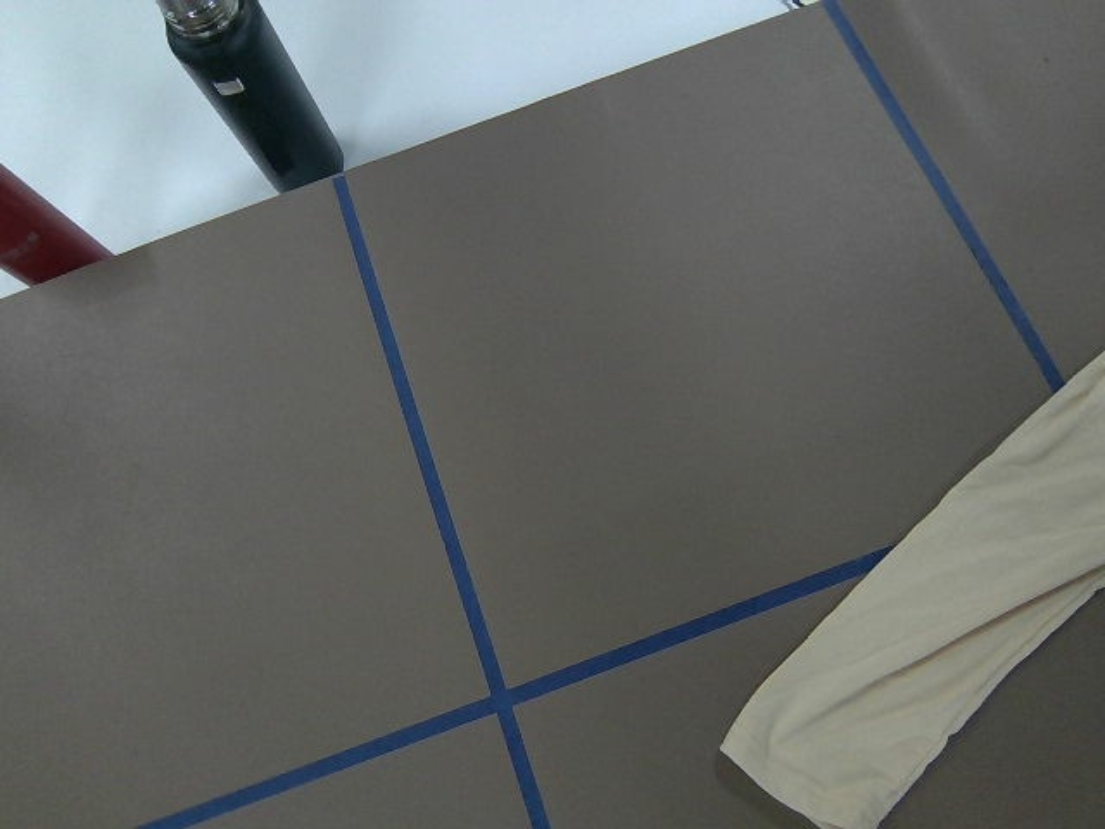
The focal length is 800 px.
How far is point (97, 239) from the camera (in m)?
0.727
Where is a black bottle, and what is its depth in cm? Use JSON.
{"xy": [225, 42], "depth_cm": 55.1}
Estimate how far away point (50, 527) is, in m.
0.546
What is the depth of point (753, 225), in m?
0.565
